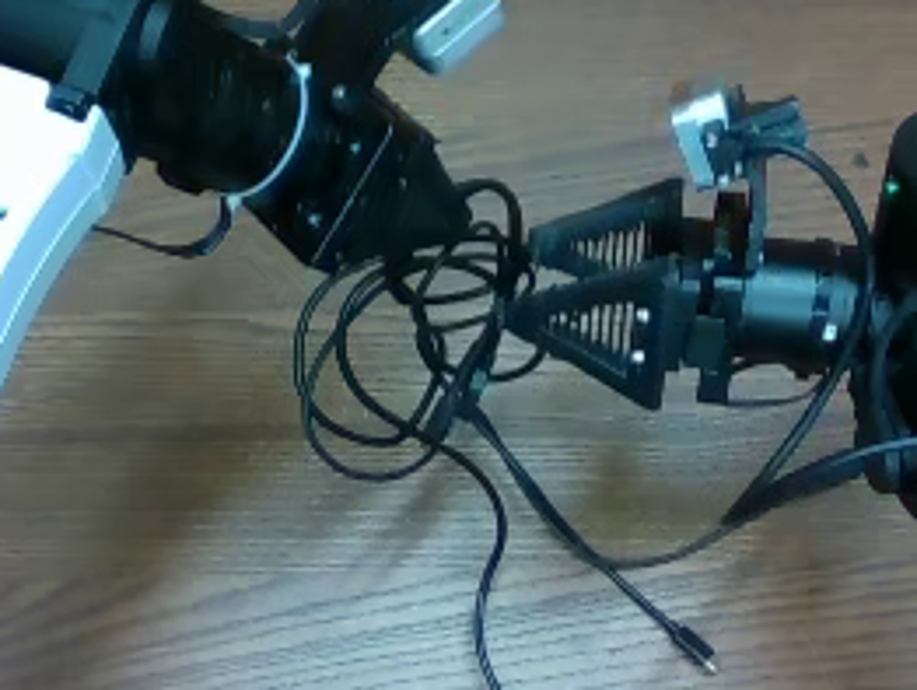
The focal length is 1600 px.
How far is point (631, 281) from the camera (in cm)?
69.4
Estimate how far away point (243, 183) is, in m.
0.599
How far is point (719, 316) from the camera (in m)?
0.688
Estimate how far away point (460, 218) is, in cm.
68.4
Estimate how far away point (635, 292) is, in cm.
68.7
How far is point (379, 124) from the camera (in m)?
0.592
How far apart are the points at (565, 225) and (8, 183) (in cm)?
37.8
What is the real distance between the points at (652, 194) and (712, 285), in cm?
9.4
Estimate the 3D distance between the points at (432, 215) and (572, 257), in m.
0.124
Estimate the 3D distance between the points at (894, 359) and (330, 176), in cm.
26.0
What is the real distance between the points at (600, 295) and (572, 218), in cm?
8.6
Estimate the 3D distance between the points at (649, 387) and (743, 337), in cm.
5.1
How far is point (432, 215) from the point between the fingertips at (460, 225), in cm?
1.5
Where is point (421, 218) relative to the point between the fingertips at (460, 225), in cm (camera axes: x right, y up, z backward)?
-1.7, 0.2, 1.0
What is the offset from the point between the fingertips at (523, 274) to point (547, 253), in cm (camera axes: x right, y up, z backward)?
1.5, 1.2, -3.2
